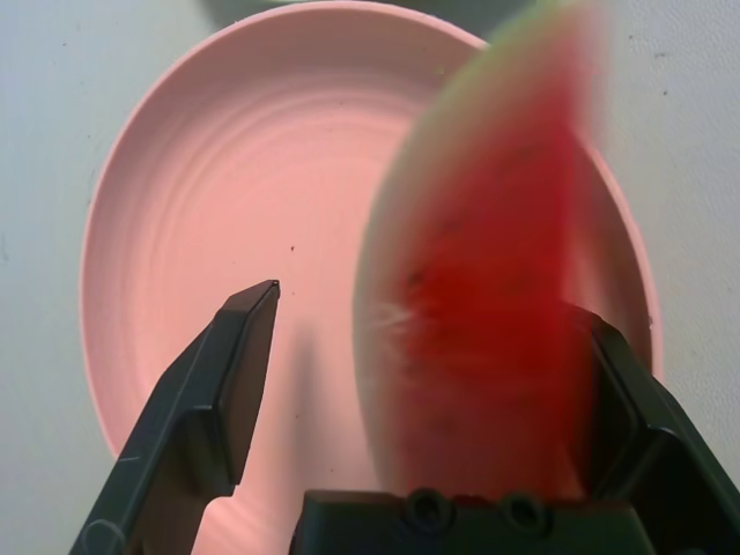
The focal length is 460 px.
How far is the point at (214, 347) from where the picture was taken?
(A) 1 centimetre
(B) 4 centimetres
(C) 9 centimetres
(D) 2 centimetres
Answer: (C)
Find the distance between the point at (214, 347) and the point at (629, 376).
(A) 37 centimetres
(B) 22 centimetres
(C) 13 centimetres
(D) 8 centimetres
Answer: (D)
Estimate the camera's range to the point at (671, 485).
(A) 7 centimetres
(B) 4 centimetres
(C) 5 centimetres
Answer: (A)
How far apart are the point at (671, 485) and the point at (176, 460) in real space, point to point?
(A) 4 centimetres
(B) 8 centimetres
Answer: (B)
From this vantage point, how far off is the point at (629, 376)?
(A) 18 centimetres
(B) 8 centimetres
(C) 37 centimetres
(D) 79 centimetres
Answer: (B)
